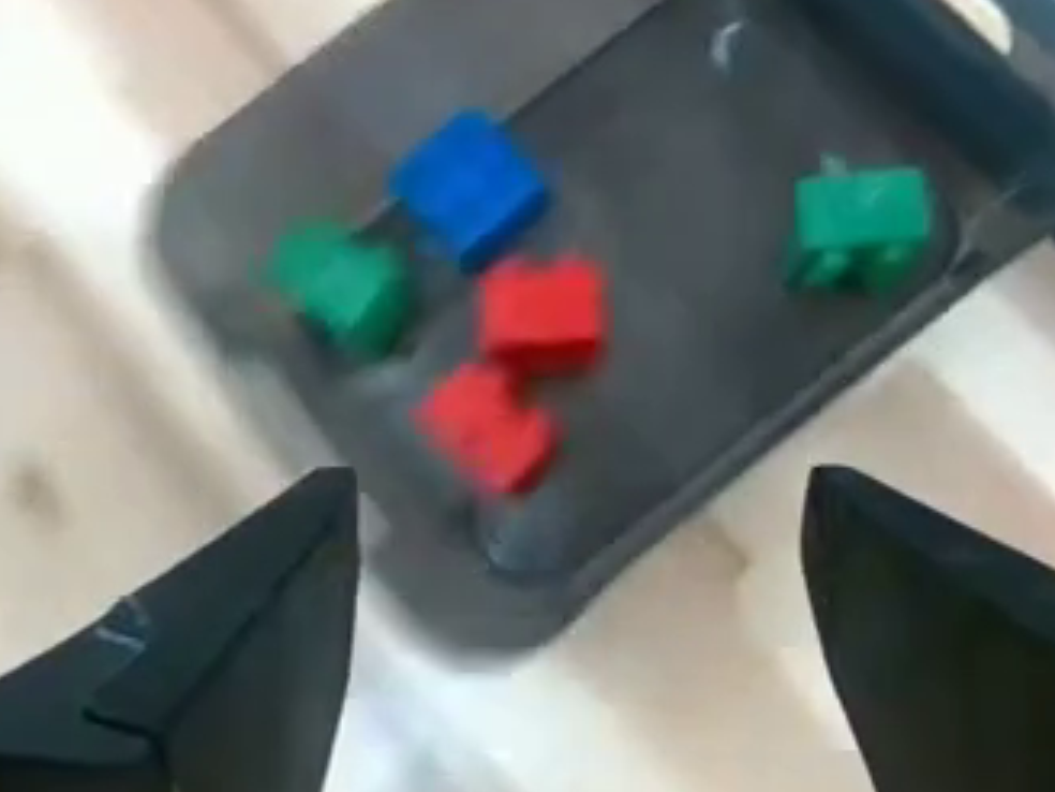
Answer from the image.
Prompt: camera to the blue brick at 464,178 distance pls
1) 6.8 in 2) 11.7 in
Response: 2

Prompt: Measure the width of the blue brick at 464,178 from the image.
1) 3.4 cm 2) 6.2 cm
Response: 1

